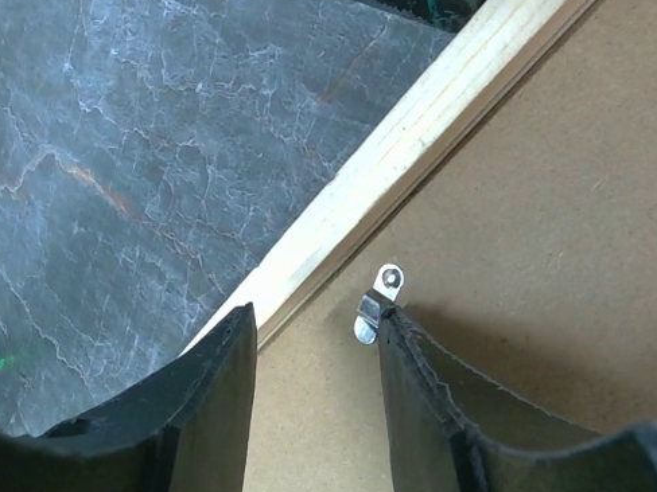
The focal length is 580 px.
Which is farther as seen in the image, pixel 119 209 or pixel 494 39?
pixel 119 209

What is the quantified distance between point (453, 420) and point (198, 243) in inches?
6.19

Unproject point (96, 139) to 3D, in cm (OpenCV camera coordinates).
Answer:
(-10.5, -4.8, 26.1)

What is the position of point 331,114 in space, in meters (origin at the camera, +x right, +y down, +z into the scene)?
(0.001, -0.041, 0.181)

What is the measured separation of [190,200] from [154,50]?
0.07 metres

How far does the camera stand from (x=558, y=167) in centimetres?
13.0

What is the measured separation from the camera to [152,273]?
0.23 metres

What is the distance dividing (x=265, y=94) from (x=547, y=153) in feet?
0.33

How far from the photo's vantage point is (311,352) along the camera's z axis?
0.563 ft

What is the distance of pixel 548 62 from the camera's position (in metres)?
0.13

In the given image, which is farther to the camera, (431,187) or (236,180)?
(236,180)

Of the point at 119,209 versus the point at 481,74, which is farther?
the point at 119,209

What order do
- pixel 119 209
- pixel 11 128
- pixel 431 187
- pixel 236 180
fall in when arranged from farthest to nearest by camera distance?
1. pixel 11 128
2. pixel 119 209
3. pixel 236 180
4. pixel 431 187

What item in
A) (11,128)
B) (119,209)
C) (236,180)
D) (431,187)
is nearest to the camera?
(431,187)

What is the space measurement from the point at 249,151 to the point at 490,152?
0.301 feet

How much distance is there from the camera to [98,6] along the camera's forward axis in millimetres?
261

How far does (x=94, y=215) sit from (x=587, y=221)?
210 mm

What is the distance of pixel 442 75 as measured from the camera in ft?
0.45

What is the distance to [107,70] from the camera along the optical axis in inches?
10.10

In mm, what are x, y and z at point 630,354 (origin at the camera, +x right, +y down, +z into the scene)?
(62, 22, 120)

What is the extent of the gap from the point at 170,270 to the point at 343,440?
0.10 m

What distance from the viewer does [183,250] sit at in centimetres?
22.3

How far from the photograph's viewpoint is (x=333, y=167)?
18.0 cm
